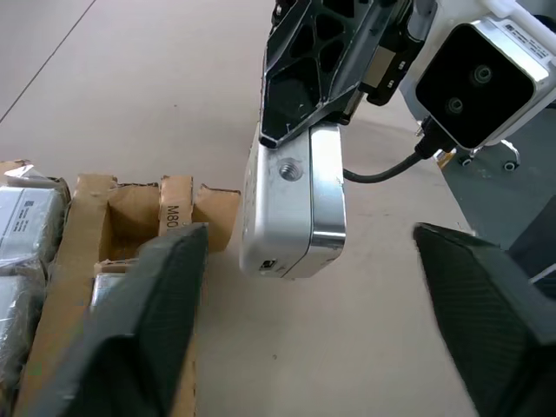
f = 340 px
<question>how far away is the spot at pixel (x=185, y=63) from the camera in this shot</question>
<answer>Roughly 34.3 centimetres</answer>
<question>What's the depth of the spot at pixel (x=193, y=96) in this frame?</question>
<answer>Roughly 31.6 centimetres</answer>
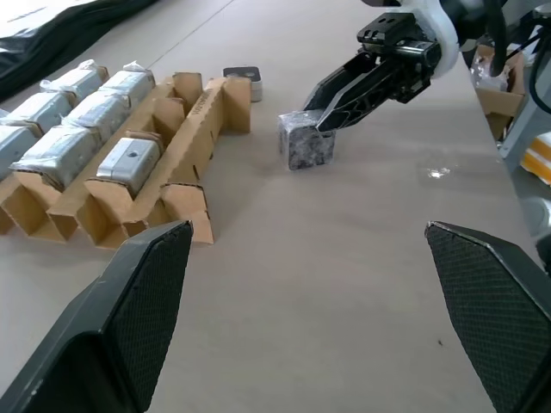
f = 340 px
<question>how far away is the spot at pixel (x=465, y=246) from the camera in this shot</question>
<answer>Roughly 8.2 centimetres</answer>
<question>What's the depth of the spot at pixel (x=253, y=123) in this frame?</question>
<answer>Roughly 31.5 centimetres</answer>
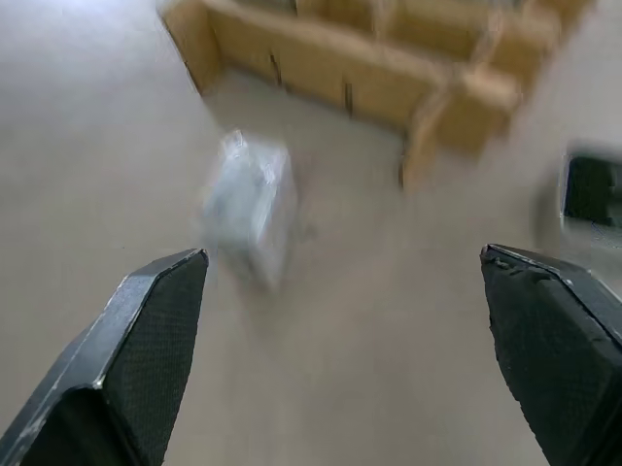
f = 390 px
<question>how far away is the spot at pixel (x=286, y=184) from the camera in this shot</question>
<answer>Roughly 15.4 centimetres</answer>
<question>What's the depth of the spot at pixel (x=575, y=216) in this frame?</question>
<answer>Roughly 15.1 centimetres</answer>
